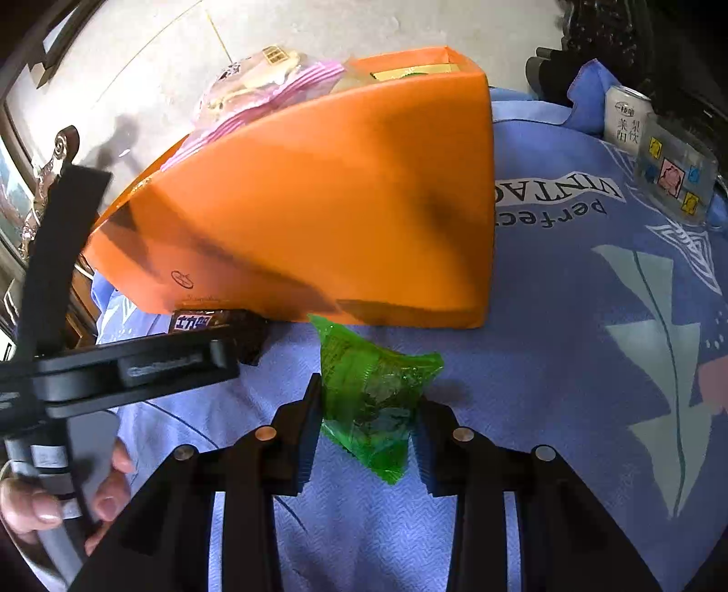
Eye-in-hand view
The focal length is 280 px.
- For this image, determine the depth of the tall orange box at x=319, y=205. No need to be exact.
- Maybe 9 cm.
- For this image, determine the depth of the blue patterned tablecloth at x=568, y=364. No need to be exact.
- Maybe 10 cm.
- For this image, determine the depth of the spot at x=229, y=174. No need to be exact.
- Maybe 8 cm.
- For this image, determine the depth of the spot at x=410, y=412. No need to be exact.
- Maybe 10 cm.
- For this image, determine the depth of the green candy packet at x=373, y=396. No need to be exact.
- Maybe 10 cm.
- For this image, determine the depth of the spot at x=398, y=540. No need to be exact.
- Maybe 9 cm.
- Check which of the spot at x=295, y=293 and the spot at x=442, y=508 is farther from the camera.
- The more distant is the spot at x=295, y=293.
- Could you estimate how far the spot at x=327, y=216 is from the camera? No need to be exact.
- About 9 cm.
